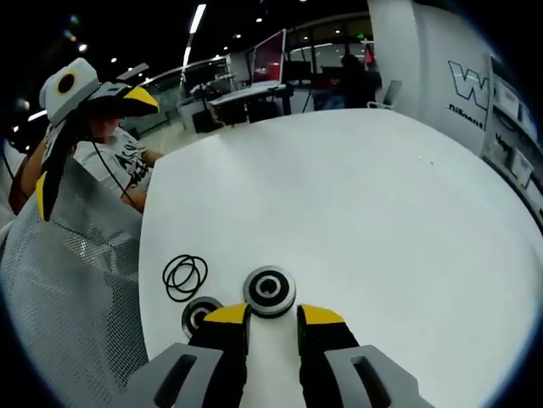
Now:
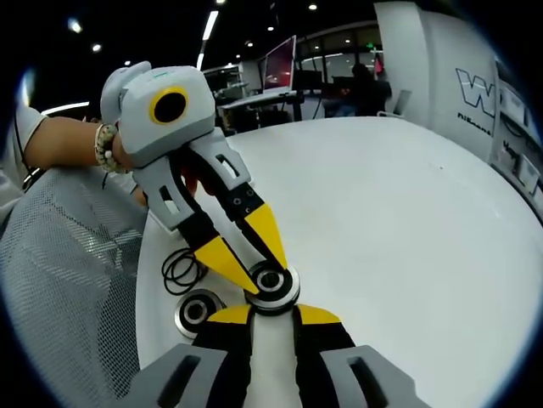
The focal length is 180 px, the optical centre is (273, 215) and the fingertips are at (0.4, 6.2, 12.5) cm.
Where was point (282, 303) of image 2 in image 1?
[279, 307]
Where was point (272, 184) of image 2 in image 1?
[265, 183]
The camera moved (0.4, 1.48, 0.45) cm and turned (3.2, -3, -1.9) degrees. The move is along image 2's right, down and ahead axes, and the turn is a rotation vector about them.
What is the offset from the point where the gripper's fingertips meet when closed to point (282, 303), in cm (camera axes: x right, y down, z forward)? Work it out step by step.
Same point in image 1: (279, 307)
Lens distortion: too large to triangulate
Depth by eye ≈ 11.2 cm
Right of the camera ≈ 0.6 cm
Down from the camera ≈ 5.9 cm
From the fingertips = (right, down, depth) - fingertips = (0.6, 5.9, 11.2) - (0.4, 6.2, 12.5) = (0.2, -0.3, -1.3) cm
Between the fingers? yes
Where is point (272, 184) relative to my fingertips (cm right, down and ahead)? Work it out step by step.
Same point in image 1: (265, 183)
Lens distortion: small
Corrected for the turn = (265, 183) rotated by (-3.2, 3, 1.9) degrees = (275, 193)
Shift in y = 193 - 184 = 9 px, too small to triangulate
Depth by eye ≈ 26.0 cm
Right of the camera = (x - centre x) · depth / focal length = (272 - 273) · 26.0 / 180 = -0.1 cm
Down from the camera = (y - centre y) · depth / focal length = (184 - 215) · 26.0 / 180 = -4.5 cm
From the fingertips = (right, down, depth) - fingertips = (-0.1, -4.5, 26.0) - (0.4, 6.2, 12.5) = (-0.5, -10.7, 13.5) cm
Between the fingers? no
